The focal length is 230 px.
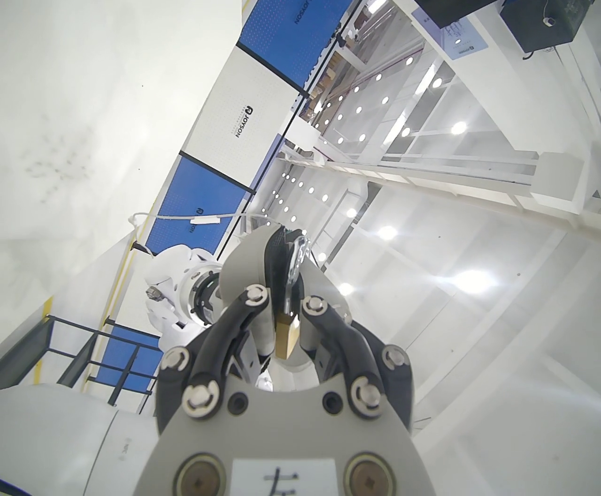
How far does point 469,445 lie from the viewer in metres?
3.147

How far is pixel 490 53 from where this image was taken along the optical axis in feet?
7.546

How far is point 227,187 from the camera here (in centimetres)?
326.6

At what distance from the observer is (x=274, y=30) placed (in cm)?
256.1

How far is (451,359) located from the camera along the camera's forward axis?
3.686 metres

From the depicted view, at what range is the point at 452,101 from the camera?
4.289m

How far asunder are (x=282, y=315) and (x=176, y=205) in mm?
3635

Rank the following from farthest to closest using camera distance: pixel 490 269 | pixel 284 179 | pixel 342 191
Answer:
pixel 284 179 > pixel 342 191 > pixel 490 269

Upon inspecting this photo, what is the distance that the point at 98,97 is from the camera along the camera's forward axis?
0.685ft

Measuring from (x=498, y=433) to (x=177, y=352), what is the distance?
486.8 cm

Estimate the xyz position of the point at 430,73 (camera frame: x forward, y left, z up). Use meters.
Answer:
(4.441, -2.901, 3.665)

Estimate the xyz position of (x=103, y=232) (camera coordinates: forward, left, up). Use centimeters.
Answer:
(40.8, 35.5, 3.0)

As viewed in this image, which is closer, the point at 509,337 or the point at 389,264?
the point at 509,337

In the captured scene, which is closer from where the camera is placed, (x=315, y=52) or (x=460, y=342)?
(x=315, y=52)

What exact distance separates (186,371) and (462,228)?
510.6 cm

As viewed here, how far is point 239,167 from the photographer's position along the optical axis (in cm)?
316.0

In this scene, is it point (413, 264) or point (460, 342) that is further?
point (413, 264)

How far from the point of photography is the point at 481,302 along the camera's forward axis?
361.5 centimetres

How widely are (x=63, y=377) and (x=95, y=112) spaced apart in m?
2.224

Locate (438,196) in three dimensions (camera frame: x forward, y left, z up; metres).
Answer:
(4.473, -2.966, 1.063)

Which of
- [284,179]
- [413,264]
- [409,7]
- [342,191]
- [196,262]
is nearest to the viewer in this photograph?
[196,262]

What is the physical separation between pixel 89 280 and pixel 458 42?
5154 mm

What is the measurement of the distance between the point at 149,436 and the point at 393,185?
5.822 metres
